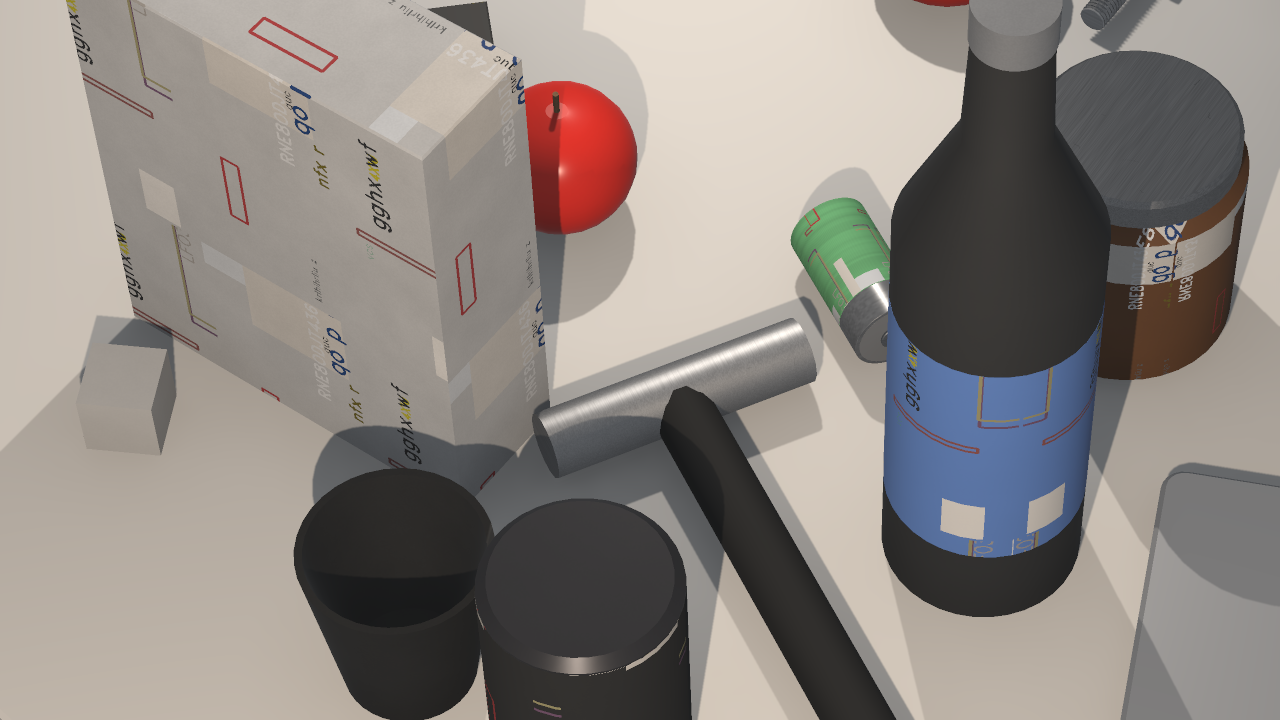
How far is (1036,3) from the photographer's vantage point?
4.154 feet

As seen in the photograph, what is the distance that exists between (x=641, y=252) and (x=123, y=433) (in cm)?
22.4

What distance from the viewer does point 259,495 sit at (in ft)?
5.013

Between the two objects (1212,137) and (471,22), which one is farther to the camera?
(471,22)

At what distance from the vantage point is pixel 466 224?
1.406m

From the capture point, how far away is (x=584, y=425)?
1.512m

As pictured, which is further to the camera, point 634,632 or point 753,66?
point 753,66

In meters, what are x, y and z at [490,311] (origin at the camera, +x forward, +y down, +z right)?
(1.456, -0.018, -0.055)

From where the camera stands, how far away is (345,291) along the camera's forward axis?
145.5 centimetres

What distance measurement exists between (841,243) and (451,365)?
7.40 inches

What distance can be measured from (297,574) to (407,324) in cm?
10.2

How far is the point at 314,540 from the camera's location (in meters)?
1.433

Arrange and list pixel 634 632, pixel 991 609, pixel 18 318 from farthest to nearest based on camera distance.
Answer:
pixel 18 318, pixel 991 609, pixel 634 632

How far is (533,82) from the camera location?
165.3 cm

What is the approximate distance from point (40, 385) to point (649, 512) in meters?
0.252

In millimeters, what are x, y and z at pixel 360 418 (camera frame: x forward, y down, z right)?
(1520, 23, -108)

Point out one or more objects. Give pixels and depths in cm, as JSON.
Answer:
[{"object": "battery", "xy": [848, 271], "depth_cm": 154.7}, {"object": "cup", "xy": [397, 578], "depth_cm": 147.7}]

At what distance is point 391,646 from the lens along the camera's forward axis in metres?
1.405
